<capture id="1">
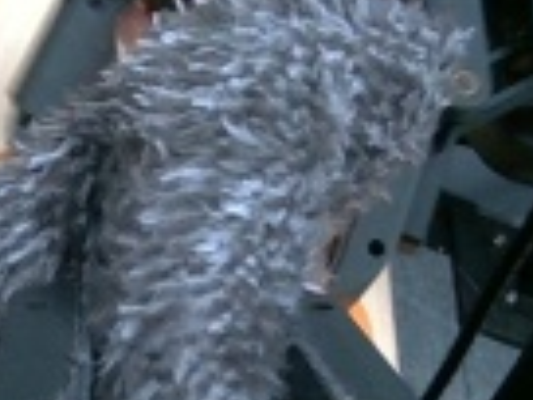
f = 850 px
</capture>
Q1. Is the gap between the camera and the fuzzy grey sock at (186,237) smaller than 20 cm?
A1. yes

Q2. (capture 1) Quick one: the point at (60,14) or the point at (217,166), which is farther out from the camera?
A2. the point at (60,14)

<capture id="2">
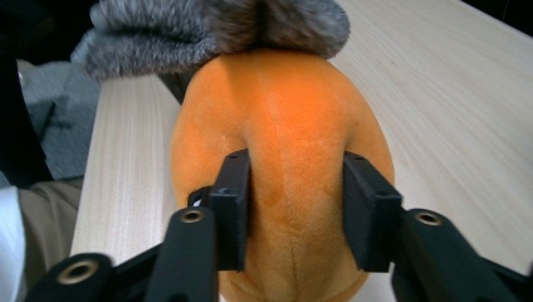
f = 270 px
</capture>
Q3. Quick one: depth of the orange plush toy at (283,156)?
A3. 8.2 cm

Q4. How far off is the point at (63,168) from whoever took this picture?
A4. 102.4 cm

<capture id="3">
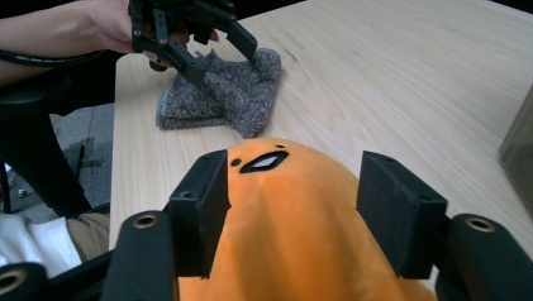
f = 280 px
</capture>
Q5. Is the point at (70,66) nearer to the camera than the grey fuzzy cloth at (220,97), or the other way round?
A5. the grey fuzzy cloth at (220,97)

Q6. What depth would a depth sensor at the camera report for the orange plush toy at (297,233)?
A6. 11.0 cm

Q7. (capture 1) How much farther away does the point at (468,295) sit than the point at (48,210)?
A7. 136.7 cm

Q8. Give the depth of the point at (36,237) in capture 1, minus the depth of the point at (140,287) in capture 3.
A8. 5.7 cm

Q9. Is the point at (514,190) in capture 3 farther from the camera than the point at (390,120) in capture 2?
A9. no

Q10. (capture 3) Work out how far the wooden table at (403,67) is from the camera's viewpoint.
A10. 35.2 cm

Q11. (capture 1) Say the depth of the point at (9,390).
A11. 7.7 cm

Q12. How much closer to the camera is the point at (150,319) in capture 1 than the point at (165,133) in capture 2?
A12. 15.7 cm

